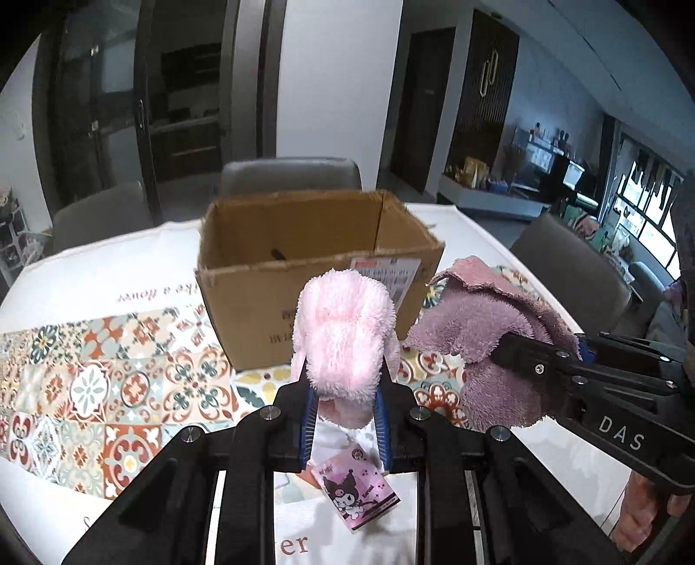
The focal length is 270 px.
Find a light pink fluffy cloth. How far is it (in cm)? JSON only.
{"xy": [343, 336], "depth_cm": 9.8}
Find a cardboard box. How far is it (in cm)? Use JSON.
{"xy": [261, 244], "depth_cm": 33.9}
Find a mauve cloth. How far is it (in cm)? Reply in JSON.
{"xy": [481, 307], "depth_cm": 14.4}
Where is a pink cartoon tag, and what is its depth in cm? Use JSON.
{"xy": [348, 477], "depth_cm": 19.2}
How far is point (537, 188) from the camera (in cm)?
266.4
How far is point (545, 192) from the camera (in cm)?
268.0
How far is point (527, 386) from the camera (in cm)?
11.8
